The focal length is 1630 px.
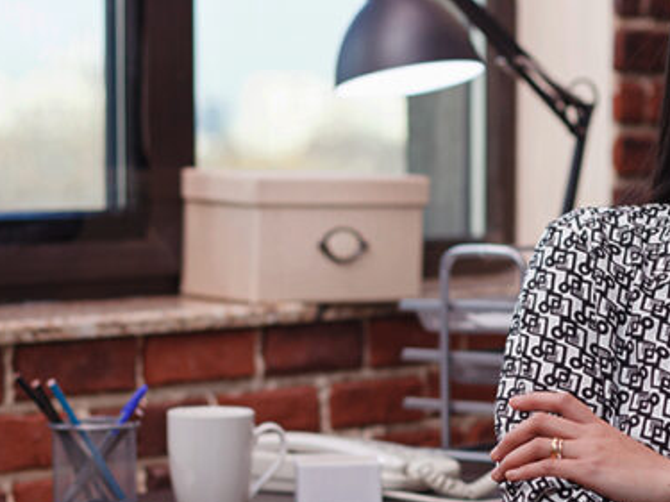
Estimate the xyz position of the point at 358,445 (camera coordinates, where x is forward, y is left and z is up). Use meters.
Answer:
(1.82, -0.03, -0.22)

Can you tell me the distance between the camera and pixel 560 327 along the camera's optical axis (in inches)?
50.4

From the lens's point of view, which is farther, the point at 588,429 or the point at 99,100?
the point at 99,100

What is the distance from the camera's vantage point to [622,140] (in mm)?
2496

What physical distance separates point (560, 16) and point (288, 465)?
3.43ft

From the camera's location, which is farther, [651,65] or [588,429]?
[651,65]

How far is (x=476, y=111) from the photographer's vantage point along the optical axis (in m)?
2.61

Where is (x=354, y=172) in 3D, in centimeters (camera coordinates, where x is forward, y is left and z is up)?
(240, -3, 12)

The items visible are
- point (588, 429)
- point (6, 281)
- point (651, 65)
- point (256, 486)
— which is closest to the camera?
point (588, 429)

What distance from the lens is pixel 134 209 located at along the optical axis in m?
2.27

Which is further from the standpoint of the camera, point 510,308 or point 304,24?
point 304,24

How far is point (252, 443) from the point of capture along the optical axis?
1.70m

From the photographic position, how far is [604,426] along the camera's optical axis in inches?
47.8

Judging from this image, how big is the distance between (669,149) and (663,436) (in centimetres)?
27

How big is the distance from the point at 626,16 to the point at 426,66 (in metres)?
0.65

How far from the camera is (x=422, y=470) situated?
174cm

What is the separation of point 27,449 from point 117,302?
0.94 ft

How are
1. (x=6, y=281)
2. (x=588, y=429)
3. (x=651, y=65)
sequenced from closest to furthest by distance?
(x=588, y=429) < (x=6, y=281) < (x=651, y=65)

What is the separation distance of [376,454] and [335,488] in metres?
0.12

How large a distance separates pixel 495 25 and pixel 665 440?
865mm

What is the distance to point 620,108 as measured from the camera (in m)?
2.48

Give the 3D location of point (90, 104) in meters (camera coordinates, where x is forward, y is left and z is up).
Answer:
(2.24, 0.33, 0.20)

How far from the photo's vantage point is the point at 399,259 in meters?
2.21
